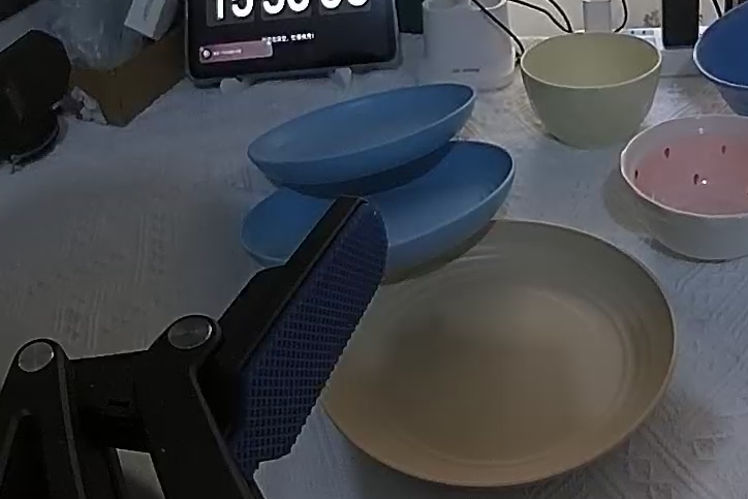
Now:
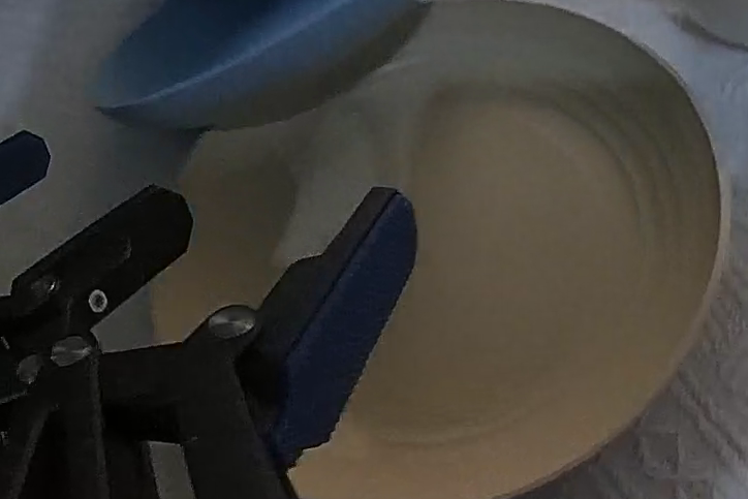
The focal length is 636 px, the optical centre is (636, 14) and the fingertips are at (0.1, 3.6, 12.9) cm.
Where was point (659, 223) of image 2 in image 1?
[636, 353]
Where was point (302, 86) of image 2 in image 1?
[407, 269]
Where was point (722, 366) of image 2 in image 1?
[675, 427]
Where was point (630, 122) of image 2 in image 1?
[620, 299]
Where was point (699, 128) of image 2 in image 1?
[663, 302]
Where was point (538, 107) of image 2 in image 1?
[562, 290]
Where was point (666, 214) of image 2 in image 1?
[641, 348]
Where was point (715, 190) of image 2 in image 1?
[671, 336]
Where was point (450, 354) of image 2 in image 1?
[511, 420]
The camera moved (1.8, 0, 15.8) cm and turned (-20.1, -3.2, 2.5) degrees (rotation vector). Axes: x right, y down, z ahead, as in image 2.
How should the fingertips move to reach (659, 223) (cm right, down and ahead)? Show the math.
Same point in image 1: (636, 353)
Lens distortion: too large to triangulate
Estimated depth: about 18.8 cm
Right of the camera: about 0.7 cm
Down from the camera: about 6.4 cm
From the fingertips = (right, down, depth) - fingertips = (0.7, 6.4, 18.8) - (0.1, 3.6, 12.9) = (0.6, 2.8, 5.9) cm
Between the fingers? no
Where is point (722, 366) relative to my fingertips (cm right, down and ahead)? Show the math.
Same point in image 1: (675, 427)
Lens distortion: too large to triangulate
Estimated depth: about 15.5 cm
Right of the camera: about 2.4 cm
Down from the camera: about 9.7 cm
From the fingertips = (right, down, depth) - fingertips = (2.4, 9.7, 15.5) - (0.1, 3.6, 12.9) = (2.3, 6.1, 2.6) cm
Between the fingers? no
